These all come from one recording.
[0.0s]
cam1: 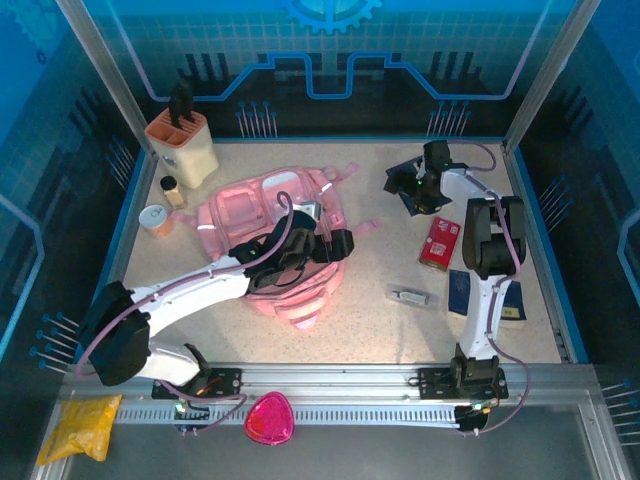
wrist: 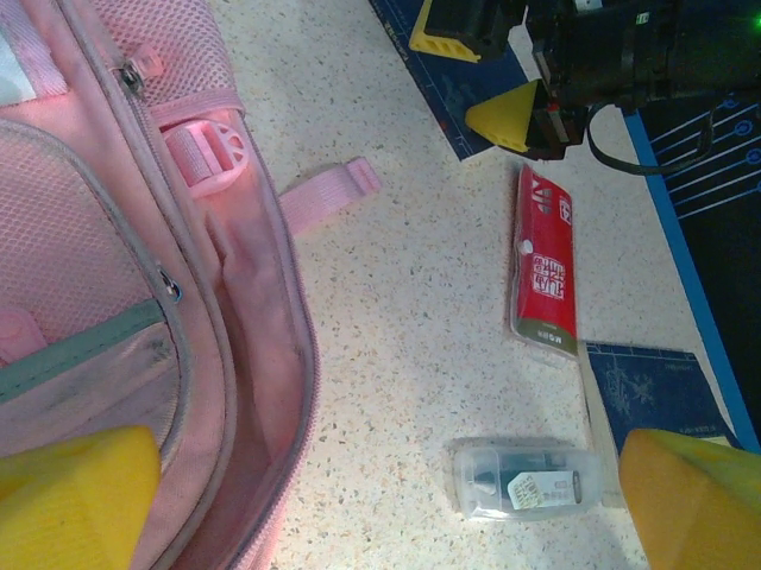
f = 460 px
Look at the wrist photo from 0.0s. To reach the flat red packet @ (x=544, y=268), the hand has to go right.
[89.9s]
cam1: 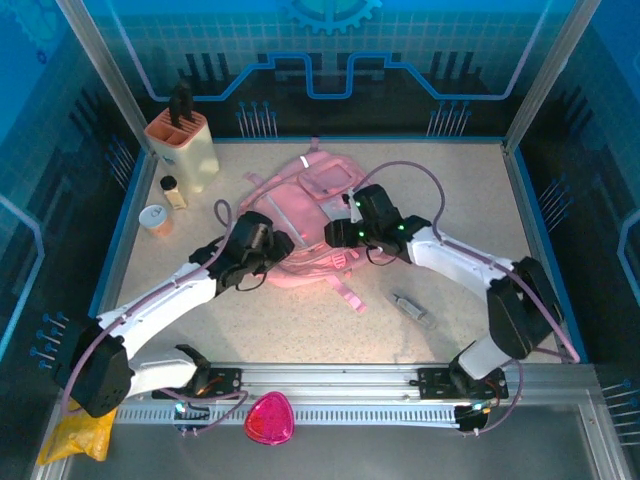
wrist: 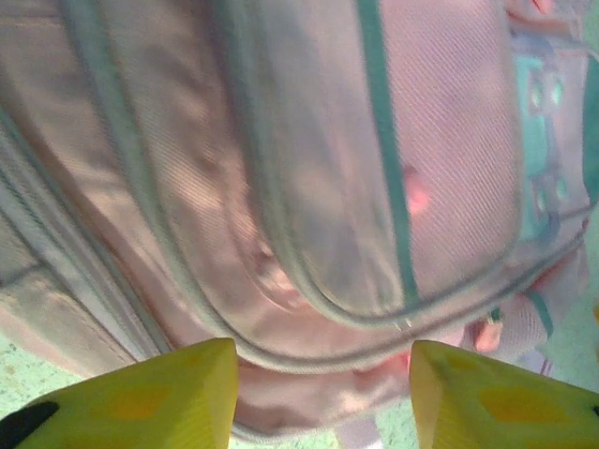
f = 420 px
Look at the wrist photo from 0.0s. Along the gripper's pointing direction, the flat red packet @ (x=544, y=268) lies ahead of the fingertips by 290 mm.
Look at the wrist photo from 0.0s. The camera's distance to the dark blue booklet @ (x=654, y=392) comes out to 416 mm.
